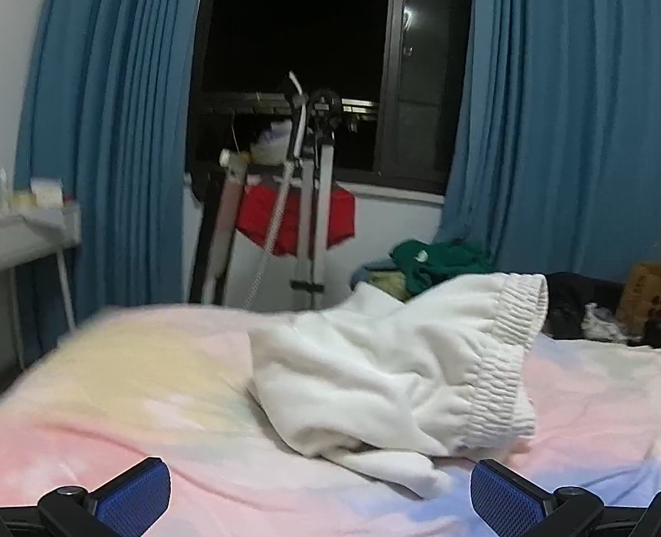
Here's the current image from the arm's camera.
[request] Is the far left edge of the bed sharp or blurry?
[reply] The far left edge of the bed looks blurry.
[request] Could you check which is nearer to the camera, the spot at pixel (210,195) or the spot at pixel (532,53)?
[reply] the spot at pixel (210,195)
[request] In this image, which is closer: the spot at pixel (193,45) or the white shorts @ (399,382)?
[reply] the white shorts @ (399,382)
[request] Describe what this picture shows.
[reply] A crumpled white garment lies on a pastel-coloured bed between two gripper fingers, with blue curtains, a dark window and assorted household items behind it.
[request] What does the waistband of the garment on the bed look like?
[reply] It is gathered into ribbed, elastic-looking folds.
